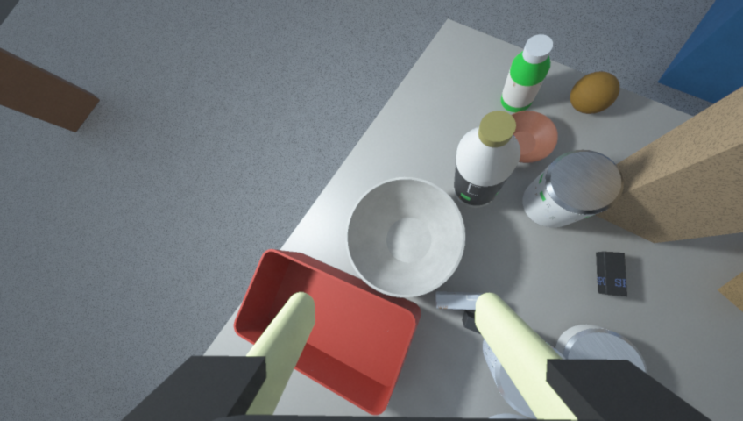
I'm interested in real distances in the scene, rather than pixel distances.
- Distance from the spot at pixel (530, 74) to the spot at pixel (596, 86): 0.094 meters
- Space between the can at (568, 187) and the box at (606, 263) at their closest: 0.049 meters
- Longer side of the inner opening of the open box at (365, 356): 0.233 meters
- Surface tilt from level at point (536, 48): 0 deg
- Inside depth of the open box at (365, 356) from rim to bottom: 0.080 meters
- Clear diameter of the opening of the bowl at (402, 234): 0.155 meters
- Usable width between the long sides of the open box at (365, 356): 0.124 meters
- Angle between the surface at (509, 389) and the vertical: 89 deg
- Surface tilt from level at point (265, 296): 90 deg
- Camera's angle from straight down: 18 deg
